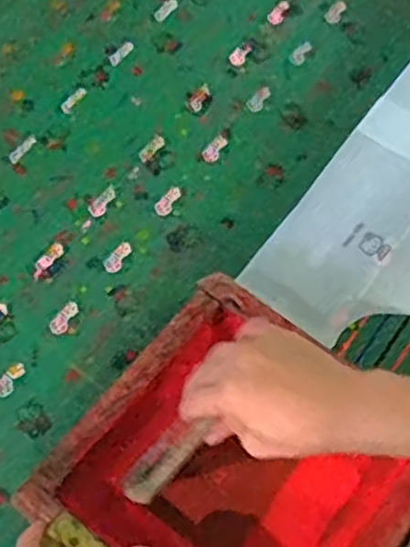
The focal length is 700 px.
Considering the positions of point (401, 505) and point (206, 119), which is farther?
point (206, 119)

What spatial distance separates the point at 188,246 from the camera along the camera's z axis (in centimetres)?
67.6

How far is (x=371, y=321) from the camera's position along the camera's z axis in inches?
24.75

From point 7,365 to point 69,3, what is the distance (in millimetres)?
415

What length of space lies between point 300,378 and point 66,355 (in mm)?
257

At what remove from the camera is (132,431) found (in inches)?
22.03

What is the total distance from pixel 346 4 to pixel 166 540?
0.597 metres

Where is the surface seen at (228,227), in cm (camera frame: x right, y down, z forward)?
(2.5, -4.2, 68.2)

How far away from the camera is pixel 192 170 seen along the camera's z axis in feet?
2.348

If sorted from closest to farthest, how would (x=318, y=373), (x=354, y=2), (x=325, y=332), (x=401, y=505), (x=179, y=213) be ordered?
(x=318, y=373), (x=401, y=505), (x=325, y=332), (x=179, y=213), (x=354, y=2)

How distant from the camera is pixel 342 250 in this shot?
0.663 meters

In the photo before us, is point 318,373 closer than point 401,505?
Yes

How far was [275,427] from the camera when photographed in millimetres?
446

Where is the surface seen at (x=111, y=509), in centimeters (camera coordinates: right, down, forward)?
(-7.3, 18.8, 54.6)

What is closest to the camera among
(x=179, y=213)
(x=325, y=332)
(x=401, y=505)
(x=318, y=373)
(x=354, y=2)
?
(x=318, y=373)

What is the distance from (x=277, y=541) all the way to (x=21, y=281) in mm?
331

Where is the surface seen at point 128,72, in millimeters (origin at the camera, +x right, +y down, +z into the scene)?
(-76, -206, 772)

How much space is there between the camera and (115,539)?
1.768 feet

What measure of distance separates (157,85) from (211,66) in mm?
61

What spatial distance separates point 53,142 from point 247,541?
43.3 cm

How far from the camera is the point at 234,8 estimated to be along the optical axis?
806mm

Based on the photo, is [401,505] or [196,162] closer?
[401,505]

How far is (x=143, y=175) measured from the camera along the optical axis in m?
0.713
